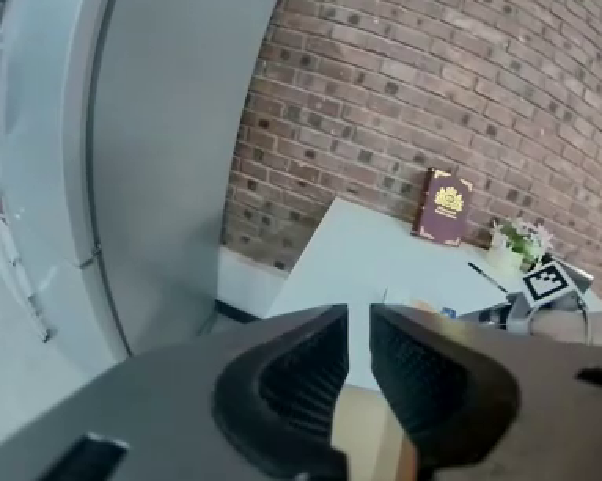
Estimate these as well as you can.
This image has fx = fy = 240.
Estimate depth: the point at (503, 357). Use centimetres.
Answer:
4.9 cm
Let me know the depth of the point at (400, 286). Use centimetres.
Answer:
46.8 cm
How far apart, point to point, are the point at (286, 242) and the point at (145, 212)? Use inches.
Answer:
21.1 in
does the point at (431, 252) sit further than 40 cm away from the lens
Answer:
yep
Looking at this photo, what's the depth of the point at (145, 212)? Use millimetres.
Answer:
501 mm
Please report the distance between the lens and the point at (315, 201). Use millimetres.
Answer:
832 mm
